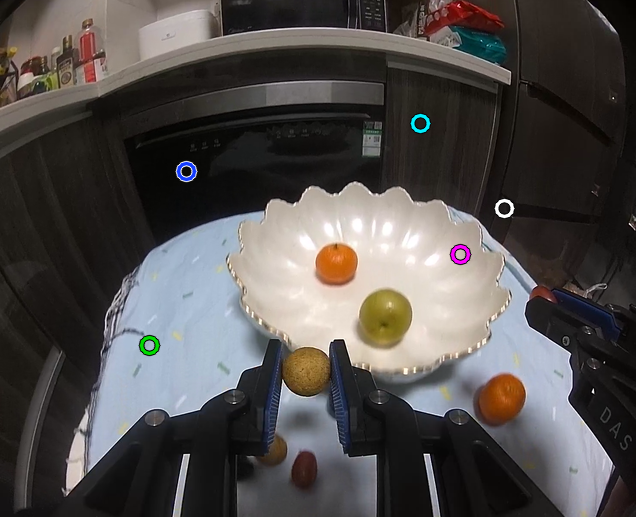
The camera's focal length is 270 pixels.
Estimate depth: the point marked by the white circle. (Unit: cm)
about 57.8 cm
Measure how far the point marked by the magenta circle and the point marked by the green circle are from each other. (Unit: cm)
about 36.7 cm
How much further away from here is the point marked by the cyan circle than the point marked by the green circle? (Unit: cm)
about 29.3 cm
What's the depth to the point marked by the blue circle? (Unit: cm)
about 51.9 cm
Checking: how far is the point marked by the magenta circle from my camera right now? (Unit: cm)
about 28.7 cm
